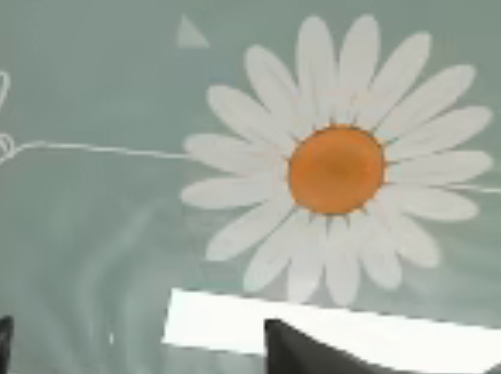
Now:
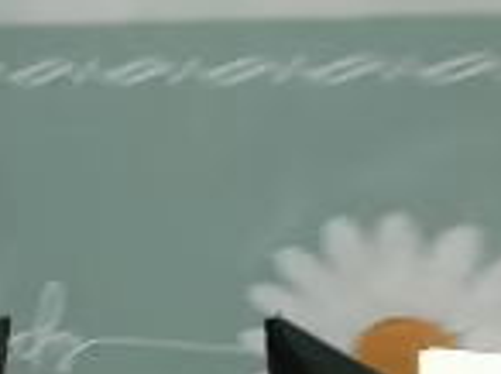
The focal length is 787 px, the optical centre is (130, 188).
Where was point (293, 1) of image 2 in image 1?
out of view
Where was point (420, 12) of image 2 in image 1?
out of view
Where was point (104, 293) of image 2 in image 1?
[49, 91]
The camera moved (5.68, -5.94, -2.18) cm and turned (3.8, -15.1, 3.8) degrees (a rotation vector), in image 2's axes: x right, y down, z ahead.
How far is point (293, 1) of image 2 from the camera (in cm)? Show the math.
Match in image 1: out of view, so can't triangulate
Estimated depth ≈ 28.0 cm
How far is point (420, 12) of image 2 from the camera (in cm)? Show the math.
Match in image 1: out of view, so can't triangulate
Estimated depth ≈ 27.4 cm
